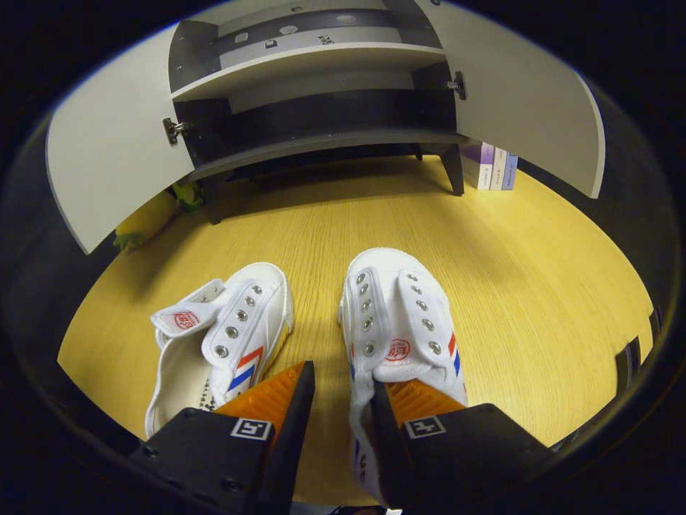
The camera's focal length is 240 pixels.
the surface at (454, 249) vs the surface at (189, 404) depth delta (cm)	15.4
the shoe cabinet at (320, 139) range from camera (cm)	31.4
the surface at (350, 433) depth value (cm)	12.3
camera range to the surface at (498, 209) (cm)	32.6
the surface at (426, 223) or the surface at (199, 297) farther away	surface at (426, 223)
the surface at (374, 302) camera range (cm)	14.9
